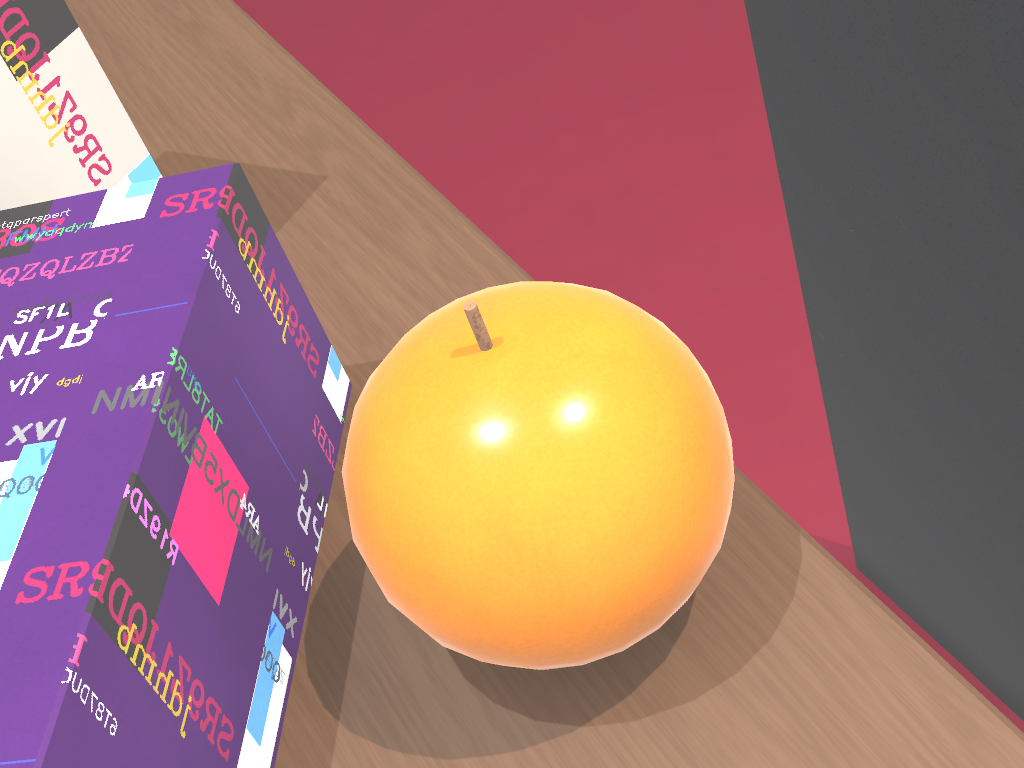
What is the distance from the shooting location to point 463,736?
29.6 centimetres

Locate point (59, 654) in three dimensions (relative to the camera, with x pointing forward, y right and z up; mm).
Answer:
(239, -73, -44)

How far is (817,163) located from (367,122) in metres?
1.089

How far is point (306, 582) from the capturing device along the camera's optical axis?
13.09 inches

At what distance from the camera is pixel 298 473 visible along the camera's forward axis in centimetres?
33.7

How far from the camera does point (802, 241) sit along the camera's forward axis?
0.935 metres

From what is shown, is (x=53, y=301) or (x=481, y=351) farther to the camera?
(x=53, y=301)

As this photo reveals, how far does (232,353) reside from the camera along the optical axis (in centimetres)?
31.3

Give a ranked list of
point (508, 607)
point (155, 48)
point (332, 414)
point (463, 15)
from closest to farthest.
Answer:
point (508, 607)
point (332, 414)
point (155, 48)
point (463, 15)

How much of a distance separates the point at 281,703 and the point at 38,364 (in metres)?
0.086

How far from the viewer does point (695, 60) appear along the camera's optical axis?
1755mm

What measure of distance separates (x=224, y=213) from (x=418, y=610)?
0.336ft

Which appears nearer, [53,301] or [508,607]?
[508,607]

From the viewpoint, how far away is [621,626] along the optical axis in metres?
0.268

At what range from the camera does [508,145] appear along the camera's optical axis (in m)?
1.741

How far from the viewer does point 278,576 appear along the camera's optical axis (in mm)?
318

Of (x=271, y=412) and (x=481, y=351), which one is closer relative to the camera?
(x=481, y=351)

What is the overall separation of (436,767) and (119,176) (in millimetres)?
196

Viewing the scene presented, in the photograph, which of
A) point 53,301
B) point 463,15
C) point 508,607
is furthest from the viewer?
point 463,15

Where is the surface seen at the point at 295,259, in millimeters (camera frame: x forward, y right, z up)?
(428, -63, 36)

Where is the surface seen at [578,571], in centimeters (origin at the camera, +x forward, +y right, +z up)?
(25.7, 1.2, -3.3)

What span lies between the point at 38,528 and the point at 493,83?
1636mm
